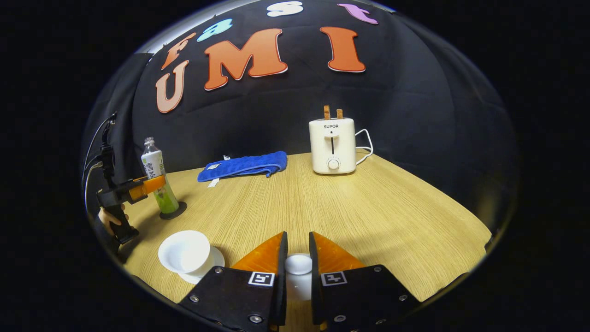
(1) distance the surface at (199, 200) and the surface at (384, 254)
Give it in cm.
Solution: That's roughly 45.9 centimetres.
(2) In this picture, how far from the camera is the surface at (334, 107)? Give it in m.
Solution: Depth: 0.582 metres.
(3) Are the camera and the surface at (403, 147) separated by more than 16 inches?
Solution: Yes
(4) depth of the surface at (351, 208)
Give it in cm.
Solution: Roughly 26.4 centimetres.
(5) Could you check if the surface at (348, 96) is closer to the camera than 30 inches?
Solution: Yes
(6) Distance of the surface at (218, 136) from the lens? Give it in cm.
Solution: Close to 63.3 centimetres.
